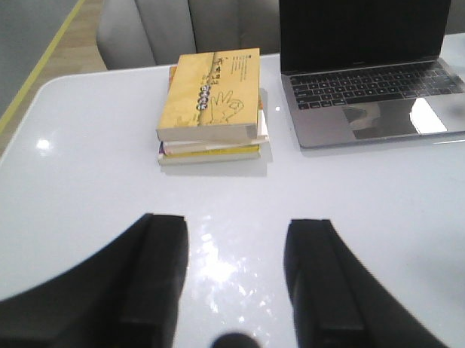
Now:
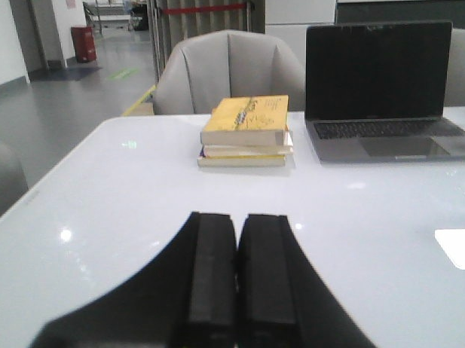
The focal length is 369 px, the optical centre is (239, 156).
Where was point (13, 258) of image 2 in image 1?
out of view
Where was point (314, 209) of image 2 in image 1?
hidden
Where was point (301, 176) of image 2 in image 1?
[280, 175]
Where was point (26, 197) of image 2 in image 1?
out of view
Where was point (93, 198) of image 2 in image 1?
[40, 230]
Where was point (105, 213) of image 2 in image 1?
[56, 257]
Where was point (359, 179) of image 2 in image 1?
[344, 176]
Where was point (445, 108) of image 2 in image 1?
[444, 41]
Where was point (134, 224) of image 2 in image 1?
hidden
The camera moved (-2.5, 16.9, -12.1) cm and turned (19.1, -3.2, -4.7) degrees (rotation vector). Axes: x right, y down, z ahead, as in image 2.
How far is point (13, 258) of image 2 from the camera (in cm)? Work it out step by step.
Same point in image 1: out of view, so can't triangulate
Depth by eye: about 44.1 cm
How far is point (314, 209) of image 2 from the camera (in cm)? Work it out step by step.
Same point in image 1: hidden, so can't triangulate
Depth by eye: about 51.3 cm
